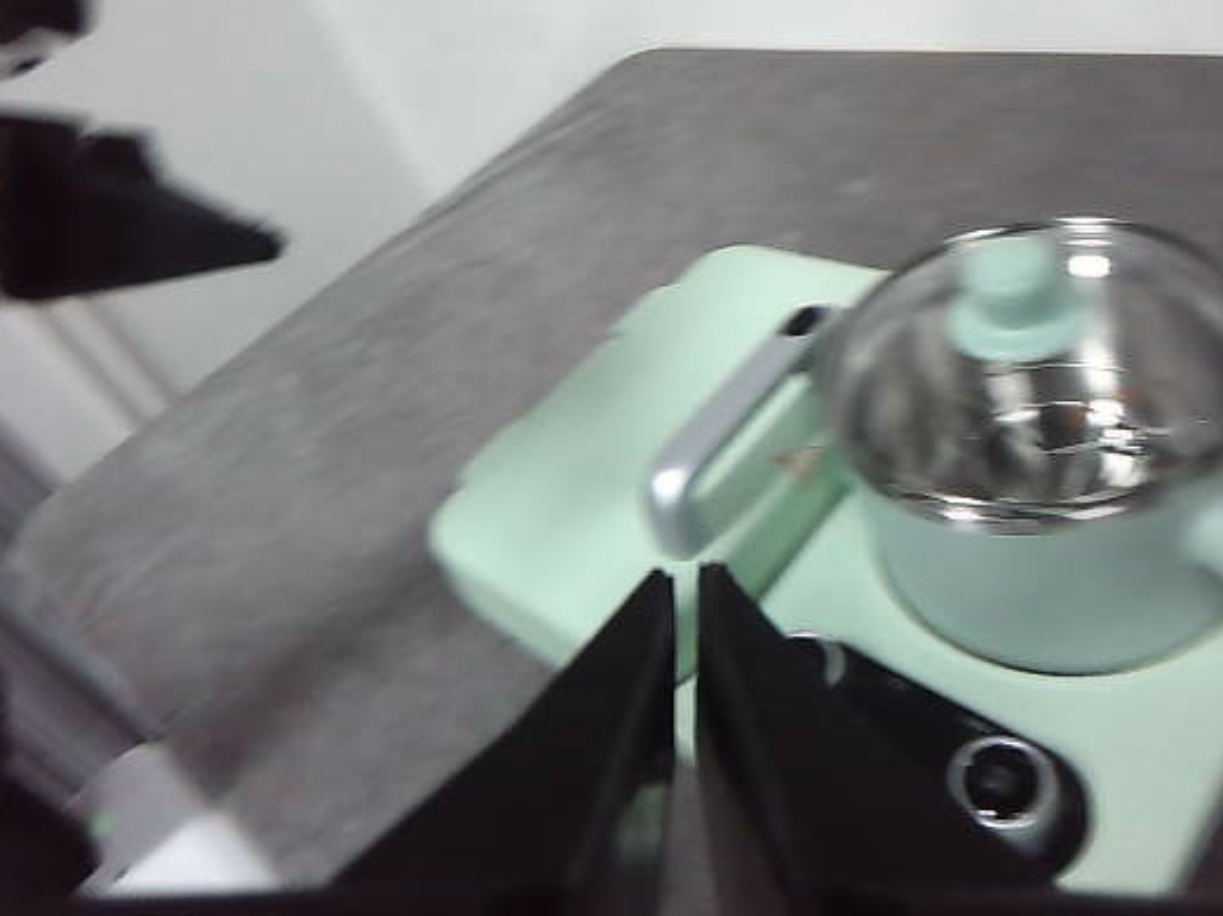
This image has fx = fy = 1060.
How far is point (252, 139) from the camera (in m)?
1.54
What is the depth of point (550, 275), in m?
0.85
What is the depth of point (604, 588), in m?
0.45
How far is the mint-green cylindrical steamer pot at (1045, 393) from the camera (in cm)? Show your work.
Physical size ≈ 17.3 cm
Edges: (1023, 665), (1067, 218)
Size in the image = √((1067 - 1023)² + (665 - 218)²) = 449 px
Distance = focal length · physical size / size in the image = 1060 · 17.3 / 449 = 40.8 cm
